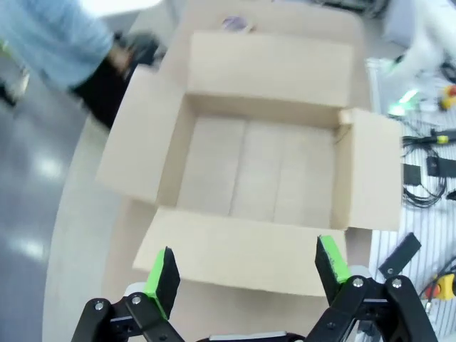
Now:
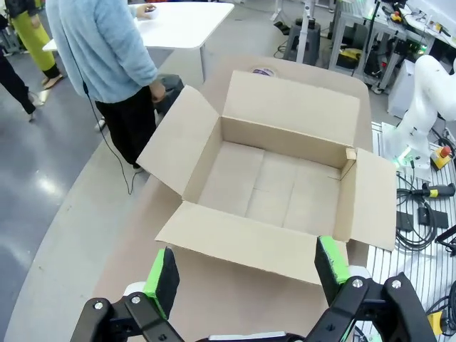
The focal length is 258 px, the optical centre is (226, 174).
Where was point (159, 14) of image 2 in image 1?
out of view
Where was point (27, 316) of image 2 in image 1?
[56, 309]
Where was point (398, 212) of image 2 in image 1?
[404, 165]
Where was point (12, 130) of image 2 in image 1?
[0, 128]
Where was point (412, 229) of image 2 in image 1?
[420, 184]
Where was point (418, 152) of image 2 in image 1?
[424, 94]
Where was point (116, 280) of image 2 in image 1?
[116, 287]
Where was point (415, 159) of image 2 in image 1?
[420, 101]
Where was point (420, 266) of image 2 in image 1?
[430, 222]
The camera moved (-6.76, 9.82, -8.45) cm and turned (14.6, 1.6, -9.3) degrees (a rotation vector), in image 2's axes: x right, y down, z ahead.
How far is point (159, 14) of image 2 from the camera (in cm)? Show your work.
Same point in image 1: out of view, so can't triangulate
Depth: about 129.7 cm
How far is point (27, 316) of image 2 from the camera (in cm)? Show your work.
Same point in image 1: (56, 309)
Lens distortion: too large to triangulate
Depth: about 116.5 cm
